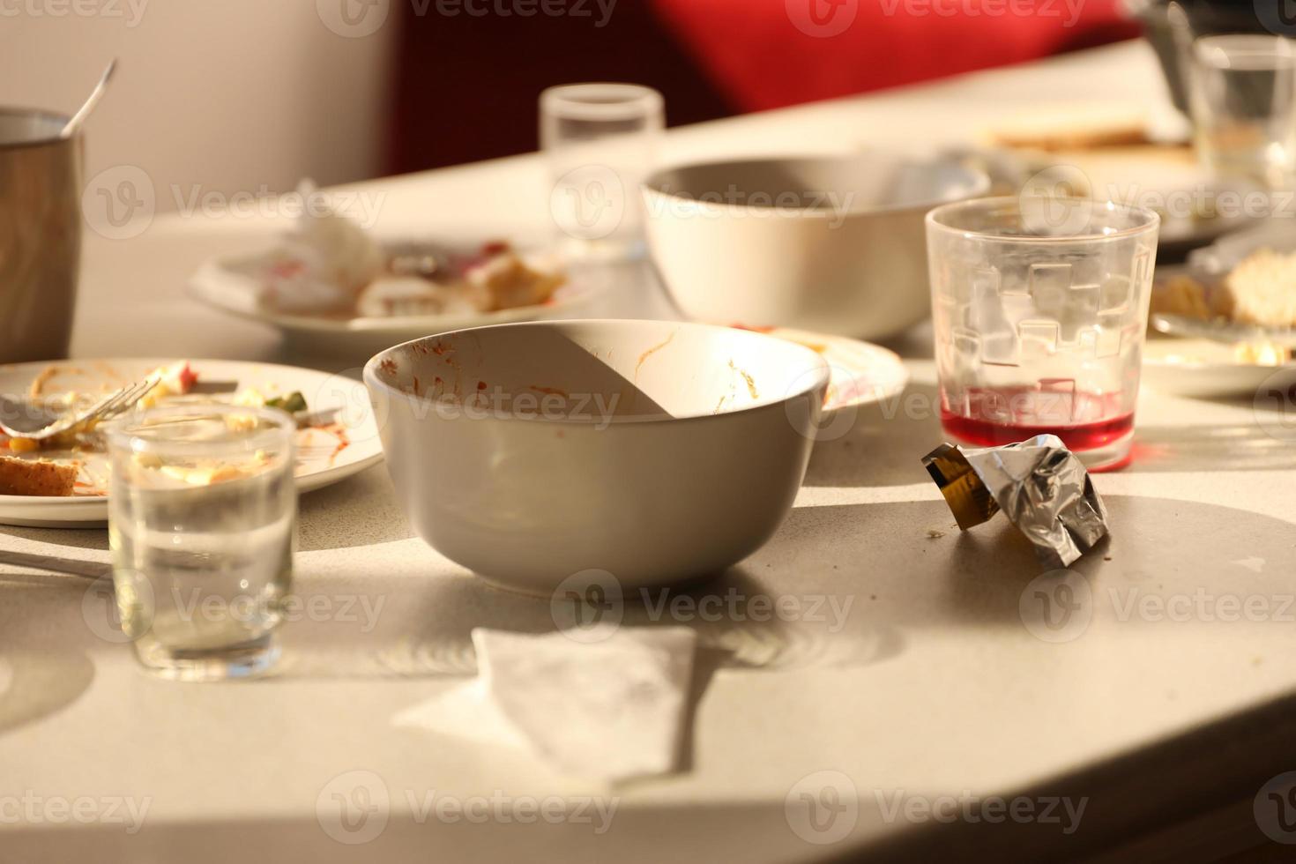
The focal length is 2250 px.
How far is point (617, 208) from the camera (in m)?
1.286
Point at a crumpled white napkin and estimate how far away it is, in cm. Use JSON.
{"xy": [574, 700], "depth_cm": 66.0}
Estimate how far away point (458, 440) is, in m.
0.703
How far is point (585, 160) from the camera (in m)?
1.314
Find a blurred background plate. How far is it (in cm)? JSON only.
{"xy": [367, 333], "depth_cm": 99.2}
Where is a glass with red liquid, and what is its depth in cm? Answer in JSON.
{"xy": [1041, 319], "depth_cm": 84.9}
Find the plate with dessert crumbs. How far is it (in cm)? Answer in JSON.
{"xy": [386, 287], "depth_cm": 105.1}
